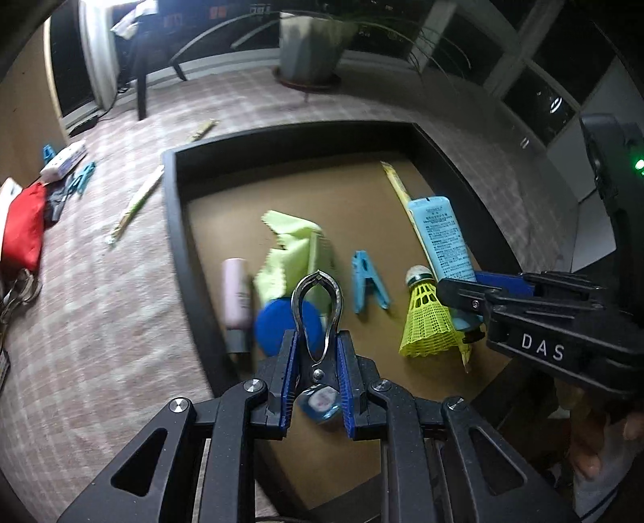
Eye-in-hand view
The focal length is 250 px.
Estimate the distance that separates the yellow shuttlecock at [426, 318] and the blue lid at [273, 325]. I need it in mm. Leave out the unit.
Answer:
115
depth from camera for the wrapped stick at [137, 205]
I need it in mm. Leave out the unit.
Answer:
202
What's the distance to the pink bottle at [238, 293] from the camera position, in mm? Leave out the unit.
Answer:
173
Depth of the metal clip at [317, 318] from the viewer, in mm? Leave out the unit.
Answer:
183
